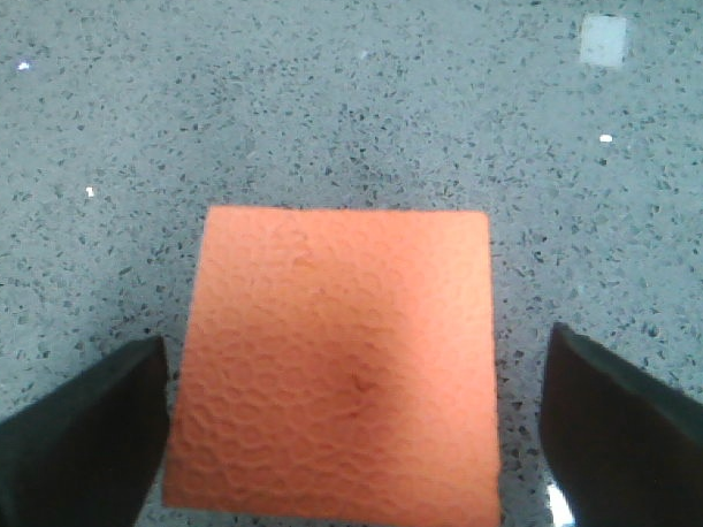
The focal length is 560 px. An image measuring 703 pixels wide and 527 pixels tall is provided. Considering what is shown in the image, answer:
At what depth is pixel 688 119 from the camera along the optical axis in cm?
18.5

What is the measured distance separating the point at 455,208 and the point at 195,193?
0.087m

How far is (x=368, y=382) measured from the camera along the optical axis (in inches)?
4.16

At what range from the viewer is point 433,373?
0.346 ft

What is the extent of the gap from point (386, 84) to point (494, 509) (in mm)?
146

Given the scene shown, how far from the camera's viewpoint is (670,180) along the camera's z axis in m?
0.179

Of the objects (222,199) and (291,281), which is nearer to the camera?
(291,281)

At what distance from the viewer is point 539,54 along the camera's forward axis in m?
0.197

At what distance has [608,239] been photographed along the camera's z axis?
0.175 m

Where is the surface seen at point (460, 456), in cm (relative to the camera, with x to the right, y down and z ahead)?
(1.9, 3.4, 10.1)

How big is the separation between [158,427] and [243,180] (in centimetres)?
10.7

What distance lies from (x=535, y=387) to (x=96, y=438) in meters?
0.121

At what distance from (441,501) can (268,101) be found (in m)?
0.148

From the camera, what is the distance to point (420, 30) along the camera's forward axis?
205 millimetres

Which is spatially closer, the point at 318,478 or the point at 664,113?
the point at 318,478

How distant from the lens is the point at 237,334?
11.1 cm

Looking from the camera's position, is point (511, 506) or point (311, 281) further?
point (511, 506)

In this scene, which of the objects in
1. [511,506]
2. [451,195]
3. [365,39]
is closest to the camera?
[511,506]

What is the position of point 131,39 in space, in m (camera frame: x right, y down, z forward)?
(-0.084, -0.086, 0.214)

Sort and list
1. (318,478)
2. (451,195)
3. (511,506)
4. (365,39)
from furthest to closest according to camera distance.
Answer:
(365,39), (451,195), (511,506), (318,478)

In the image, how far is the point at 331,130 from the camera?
7.66 inches

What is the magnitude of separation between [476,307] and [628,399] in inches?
1.18

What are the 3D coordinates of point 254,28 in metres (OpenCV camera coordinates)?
(-0.037, -0.089, 0.211)
